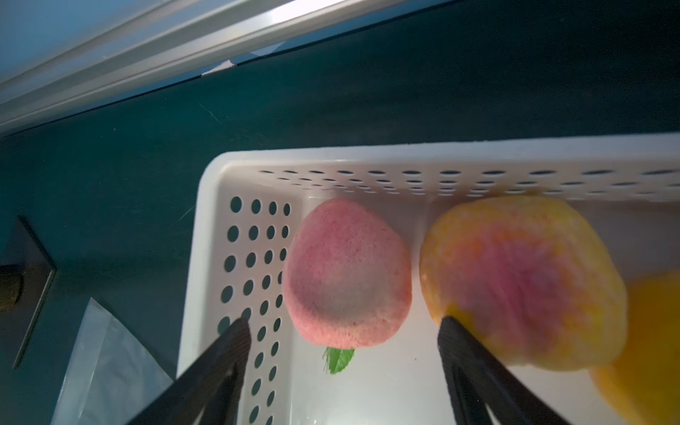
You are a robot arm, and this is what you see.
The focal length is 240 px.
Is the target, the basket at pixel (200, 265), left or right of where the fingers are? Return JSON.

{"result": "left"}

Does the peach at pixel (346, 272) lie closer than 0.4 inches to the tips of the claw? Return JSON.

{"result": false}

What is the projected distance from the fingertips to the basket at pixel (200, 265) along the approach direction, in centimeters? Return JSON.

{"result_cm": 2.8}

